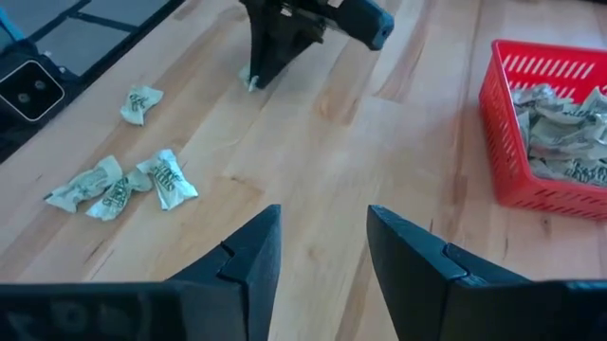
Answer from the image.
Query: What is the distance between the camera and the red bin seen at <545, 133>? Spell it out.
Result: ten inches
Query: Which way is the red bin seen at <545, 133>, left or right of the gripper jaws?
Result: right
